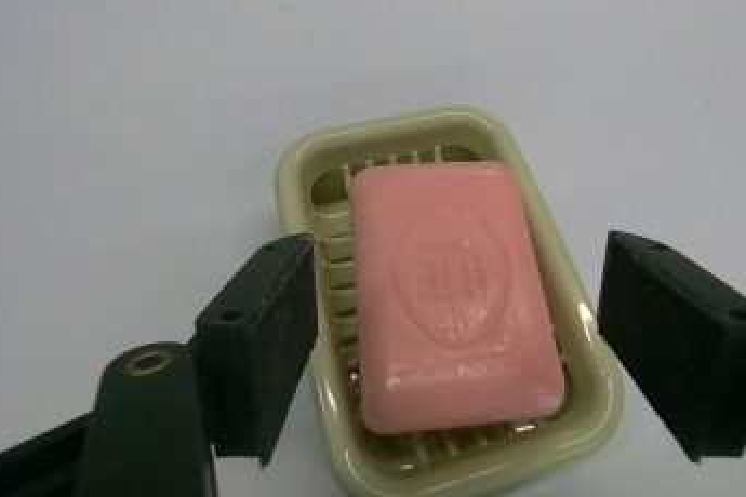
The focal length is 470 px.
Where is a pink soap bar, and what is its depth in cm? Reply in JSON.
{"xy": [461, 366], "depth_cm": 11.8}
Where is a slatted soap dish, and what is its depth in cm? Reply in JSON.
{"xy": [463, 461], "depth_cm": 12.2}
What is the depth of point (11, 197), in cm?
18.2
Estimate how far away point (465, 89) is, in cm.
21.7
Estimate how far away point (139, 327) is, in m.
0.162
